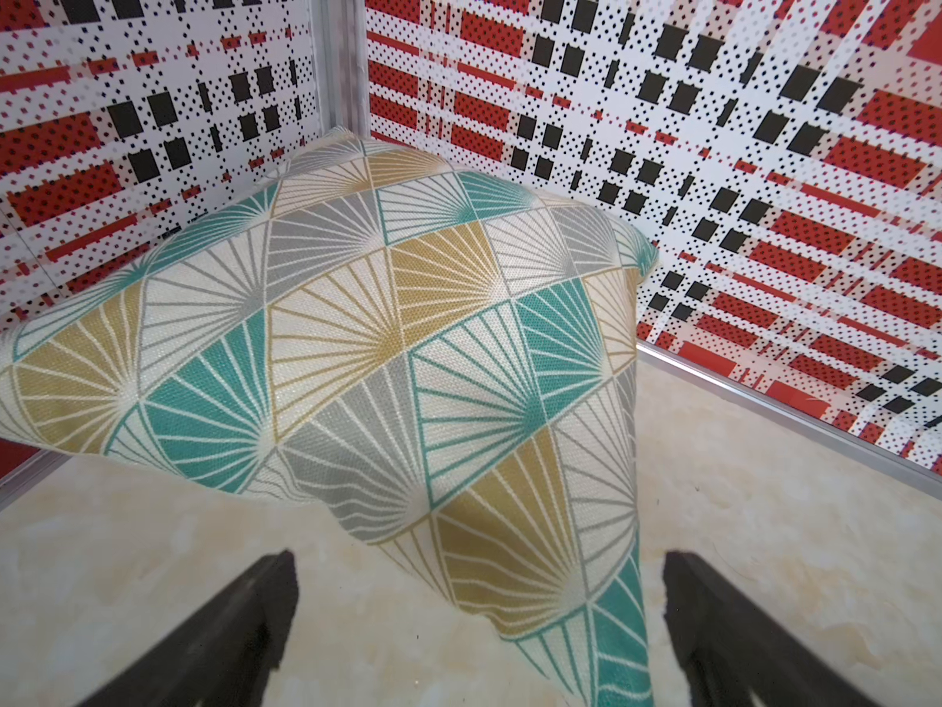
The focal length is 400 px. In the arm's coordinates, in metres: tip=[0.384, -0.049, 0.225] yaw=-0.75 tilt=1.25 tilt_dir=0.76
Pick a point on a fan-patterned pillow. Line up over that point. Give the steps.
Fan-patterned pillow: at (394, 342)
Spot straight below the gripper: (409, 690)
Error right in the image: about -0.034 m
Error up in the image: about 0.117 m
Image right, in the arm's axes = (cos(yaw), sin(yaw)) = (cos(-0.75), sin(-0.75)) = (0.732, -0.682)
Image up, in the arm's axes = (-sin(yaw), cos(yaw)) = (0.682, 0.732)
Move = error right * image right + error up * image up = -0.034 * (0.732, -0.682) + 0.117 * (0.682, 0.732) = (0.055, 0.109) m
Goal = tip + move = (0.384, -0.049) + (0.055, 0.109) = (0.439, 0.060) m
Length of the move = sqrt(0.055^2 + 0.109^2) = 0.122 m
Lined up before moving (within 0.02 m)? 0.122 >= 0.02, so no
